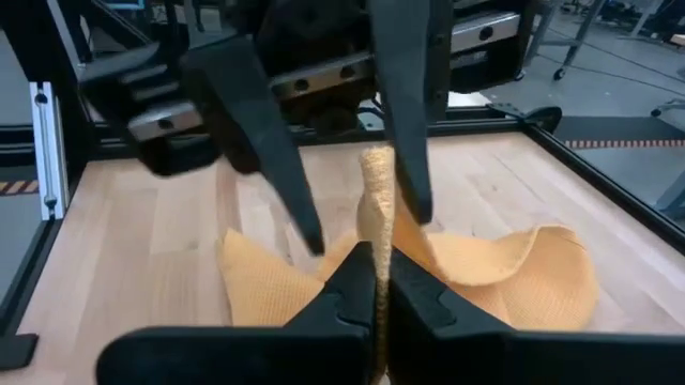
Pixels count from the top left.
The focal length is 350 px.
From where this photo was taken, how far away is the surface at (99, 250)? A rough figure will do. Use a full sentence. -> The surface at (99, 250) appears at a camera distance of 14 inches.
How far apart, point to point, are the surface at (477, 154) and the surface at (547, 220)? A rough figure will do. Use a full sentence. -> The real-world distance between the surface at (477, 154) and the surface at (547, 220) is approximately 6 inches.
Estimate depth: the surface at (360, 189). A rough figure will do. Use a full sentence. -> From the lens, the surface at (360, 189) is about 19 inches away.
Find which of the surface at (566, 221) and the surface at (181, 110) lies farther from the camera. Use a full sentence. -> Of the surface at (566, 221) and the surface at (181, 110), the more remote from the camera is the surface at (566, 221).
